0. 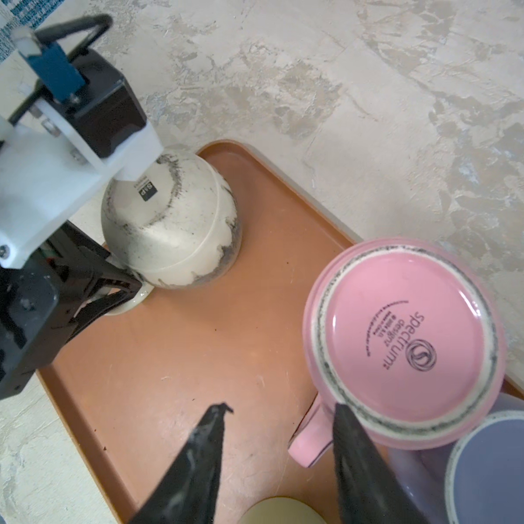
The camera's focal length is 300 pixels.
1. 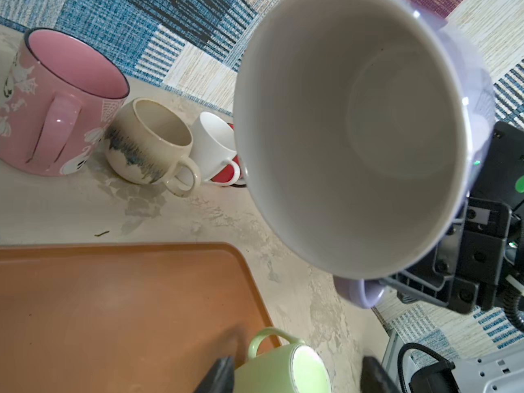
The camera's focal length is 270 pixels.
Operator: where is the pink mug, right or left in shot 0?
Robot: Right
